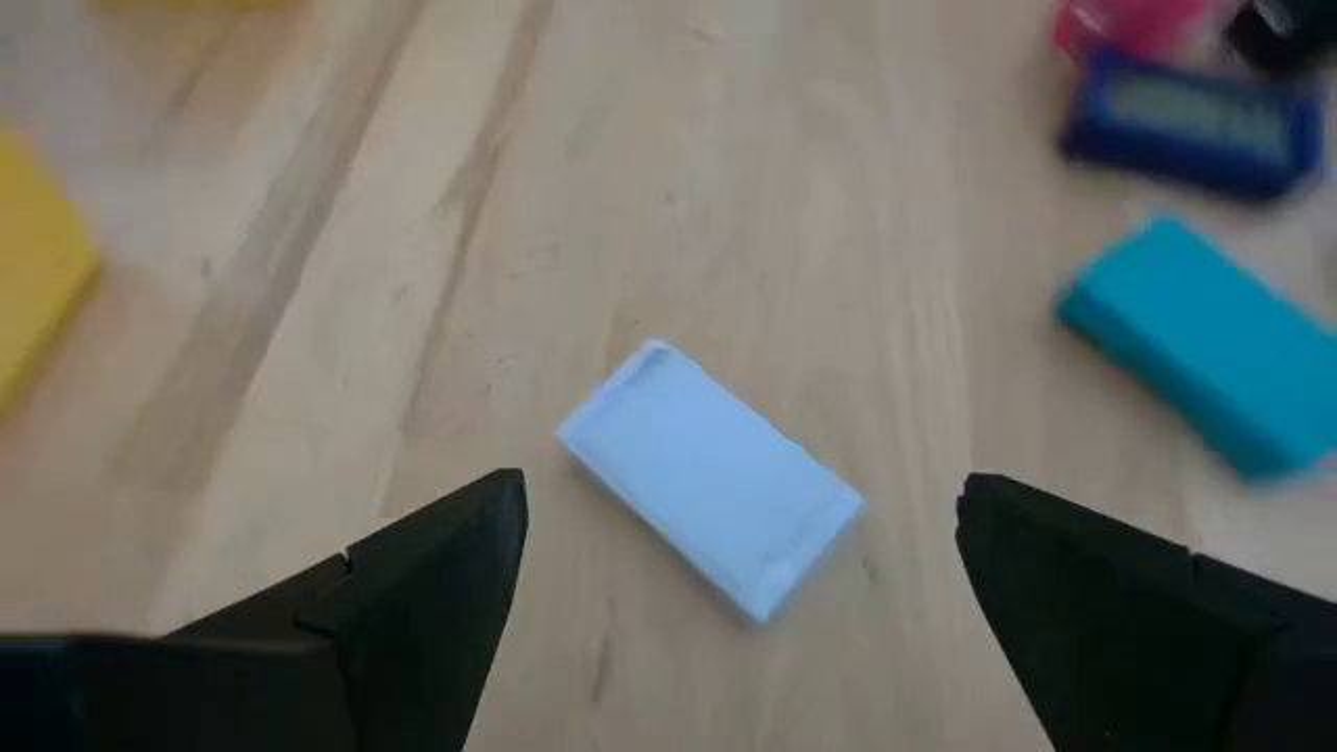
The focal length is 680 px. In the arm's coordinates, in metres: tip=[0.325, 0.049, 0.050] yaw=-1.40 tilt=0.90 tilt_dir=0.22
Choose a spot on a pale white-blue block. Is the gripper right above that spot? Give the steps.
Pale white-blue block: at (725, 487)
Spot straight below the gripper: (733, 577)
Error right in the image ≈ -0.002 m
Error up in the image ≈ 0.021 m
Image right, in the arm's axes = (cos(yaw), sin(yaw)) = (cos(-1.40), sin(-1.40)) = (0.170, -0.985)
Image up, in the arm's axes = (-sin(yaw), cos(yaw)) = (0.985, 0.170)
Move = error right · image right + error up · image up = -0.002 · (0.170, -0.985) + 0.021 · (0.985, 0.170) = (0.020, 0.006) m
Goal = tip + move = (0.325, 0.049) + (0.020, 0.006) = (0.345, 0.055) m
Length of the move = √(0.020² + 0.006²) = 0.021 m
Lined up (within 0.02 m)? 0.021 ≥ 0.02, so no
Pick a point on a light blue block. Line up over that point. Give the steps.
Light blue block: at (1233, 354)
Spot straight below the gripper: (733, 577)
Error right in the image ≈ 0.118 m
Error up in the image ≈ 0.048 m
Image right, in the arm's axes = (cos(yaw), sin(yaw)) = (cos(-1.40), sin(-1.40)) = (0.170, -0.985)
Image up, in the arm's axes = (-sin(yaw), cos(yaw)) = (0.985, 0.170)
Move = error right · image right + error up · image up = 0.118 · (0.170, -0.985) + 0.048 · (0.985, 0.170) = (0.067, -0.108) m
Goal = tip + move = (0.325, 0.049) + (0.067, -0.108) = (0.392, -0.059) m
Length of the move = √(0.067² + (-0.108)²) = 0.127 m
Lined up already (within 0.02 m)? 0.127 ≥ 0.02, so no
